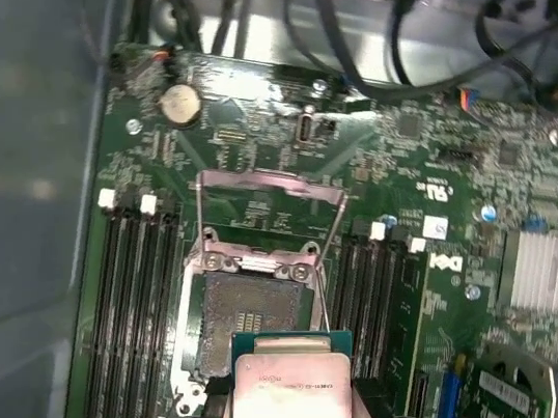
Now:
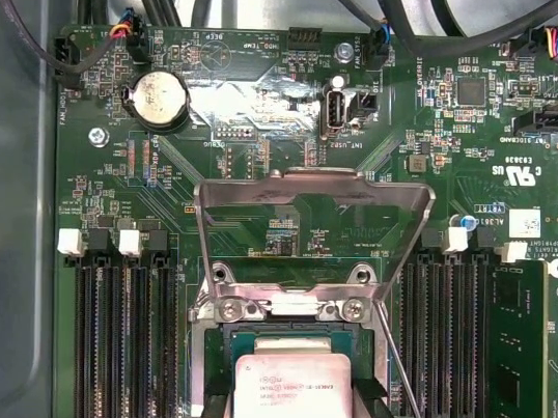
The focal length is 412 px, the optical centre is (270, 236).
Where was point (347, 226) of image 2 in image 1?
[305, 213]
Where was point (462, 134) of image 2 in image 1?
[398, 156]
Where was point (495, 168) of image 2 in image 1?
[418, 184]
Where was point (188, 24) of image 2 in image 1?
[208, 50]
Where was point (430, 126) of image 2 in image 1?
[376, 147]
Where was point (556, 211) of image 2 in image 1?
[459, 221]
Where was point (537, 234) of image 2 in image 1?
[443, 237]
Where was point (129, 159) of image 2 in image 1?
[153, 144]
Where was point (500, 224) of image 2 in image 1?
[417, 226]
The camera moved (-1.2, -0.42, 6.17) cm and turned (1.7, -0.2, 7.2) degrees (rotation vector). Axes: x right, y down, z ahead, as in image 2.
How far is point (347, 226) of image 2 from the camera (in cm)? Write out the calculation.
Match in image 1: (305, 213)
Lens distortion: small
Corrected for the turn = (305, 213) rotated by (-1.7, 0.2, -7.2) degrees = (304, 221)
Disparity in x = 304 - 347 = -43 px
Pixels from centre = 304 - 270 = 34 px
Depth = (focal length * move right - pixels from centre * move ahead) / disparity = (412 * (-1.2) - 34 * 6.17) / (-43) = (-494.4 - 209.78) / (-43) = -704.18 / (-43) = 16.4 cm
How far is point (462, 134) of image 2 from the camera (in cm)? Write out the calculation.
Match in image 1: (398, 156)
Lens distortion: small
Corrected for the turn = (398, 156) rotated by (-1.7, 0.2, -7.2) degrees = (389, 153)
Disparity in x = 389 - 462 = -73 px
Pixels from centre = 389 - 270 = 119 px
Depth = (focal length * move right - pixels from centre * move ahead) / disparity = (412 * (-1.2) - 119 * 6.17) / (-73) = (-494.4 - 734.23) / (-73) = -1228.63 / (-73) = 16.8 cm
